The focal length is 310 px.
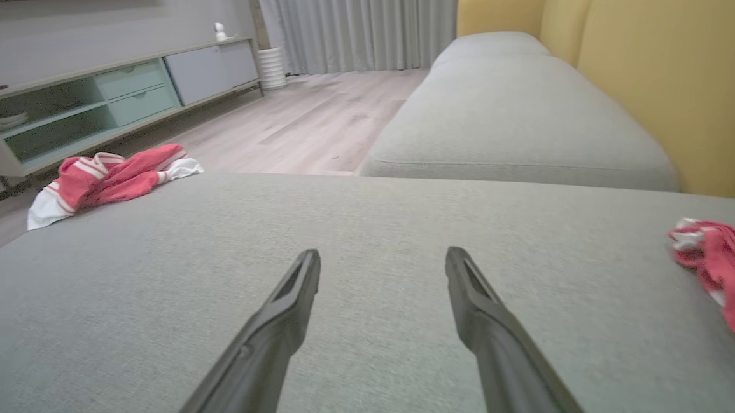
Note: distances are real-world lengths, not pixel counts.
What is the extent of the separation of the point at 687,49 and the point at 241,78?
2.88 m

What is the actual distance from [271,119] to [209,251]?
2.15m

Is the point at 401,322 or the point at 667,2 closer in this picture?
the point at 401,322

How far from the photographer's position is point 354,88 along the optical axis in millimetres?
2953

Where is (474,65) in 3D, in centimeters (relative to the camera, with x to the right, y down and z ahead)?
(39.3, -51.6, 117.7)

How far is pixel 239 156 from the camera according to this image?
1740 millimetres

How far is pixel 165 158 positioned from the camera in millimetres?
585

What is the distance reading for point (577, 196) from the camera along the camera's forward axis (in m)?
0.35

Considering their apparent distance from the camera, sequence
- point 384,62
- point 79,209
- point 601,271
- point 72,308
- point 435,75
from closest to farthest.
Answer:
point 601,271 < point 72,308 < point 79,209 < point 435,75 < point 384,62

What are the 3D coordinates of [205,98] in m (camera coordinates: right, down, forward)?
(-1.204, -0.798, 2.423)

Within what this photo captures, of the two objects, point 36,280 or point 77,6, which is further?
point 77,6

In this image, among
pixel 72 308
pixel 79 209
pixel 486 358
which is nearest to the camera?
pixel 486 358

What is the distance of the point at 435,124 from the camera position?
666 millimetres

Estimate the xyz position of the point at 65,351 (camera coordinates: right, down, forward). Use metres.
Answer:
(-0.248, 0.119, 0.245)

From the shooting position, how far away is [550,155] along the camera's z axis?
521 millimetres

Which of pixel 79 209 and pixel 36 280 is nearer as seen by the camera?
pixel 36 280

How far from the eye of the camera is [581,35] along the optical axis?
1.33 m

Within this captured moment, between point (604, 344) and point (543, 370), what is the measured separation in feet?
0.59

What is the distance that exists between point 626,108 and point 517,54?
0.68m

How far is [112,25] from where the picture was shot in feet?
6.95

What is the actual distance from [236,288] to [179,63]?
8.072 ft

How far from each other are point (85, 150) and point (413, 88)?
89.60 inches

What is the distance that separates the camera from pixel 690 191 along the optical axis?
491mm
